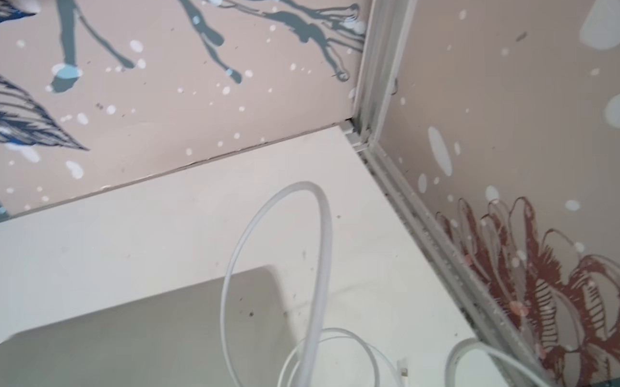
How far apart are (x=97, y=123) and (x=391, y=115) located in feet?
1.442

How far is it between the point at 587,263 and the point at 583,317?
5.6 centimetres

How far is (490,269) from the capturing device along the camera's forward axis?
43.6cm

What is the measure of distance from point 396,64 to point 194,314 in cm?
42.5

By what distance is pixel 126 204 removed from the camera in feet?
1.403

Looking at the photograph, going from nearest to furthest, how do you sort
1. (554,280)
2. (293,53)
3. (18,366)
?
(18,366)
(554,280)
(293,53)

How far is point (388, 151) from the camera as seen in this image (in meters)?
0.573

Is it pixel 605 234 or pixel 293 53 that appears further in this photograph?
pixel 293 53

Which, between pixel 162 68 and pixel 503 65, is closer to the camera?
pixel 503 65

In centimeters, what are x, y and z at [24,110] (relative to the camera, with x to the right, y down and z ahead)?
(-36.0, -9.8, 37.3)

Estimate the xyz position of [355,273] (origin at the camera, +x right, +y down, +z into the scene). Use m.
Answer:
(0.052, 0.090, 0.390)

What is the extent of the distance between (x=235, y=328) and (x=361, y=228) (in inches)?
7.85

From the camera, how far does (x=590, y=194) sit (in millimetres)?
324

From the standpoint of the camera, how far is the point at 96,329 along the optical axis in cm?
31.2

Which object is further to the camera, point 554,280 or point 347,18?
point 347,18

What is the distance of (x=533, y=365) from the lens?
15.21 inches

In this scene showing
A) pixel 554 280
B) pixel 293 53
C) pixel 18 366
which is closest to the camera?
pixel 18 366

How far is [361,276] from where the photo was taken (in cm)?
38.8

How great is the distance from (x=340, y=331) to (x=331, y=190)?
0.187 m

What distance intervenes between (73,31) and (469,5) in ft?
1.432

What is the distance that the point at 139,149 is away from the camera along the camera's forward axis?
0.467m

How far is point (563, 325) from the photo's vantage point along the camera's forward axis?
1.217ft

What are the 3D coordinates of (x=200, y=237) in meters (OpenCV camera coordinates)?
(-0.143, 0.054, 0.404)
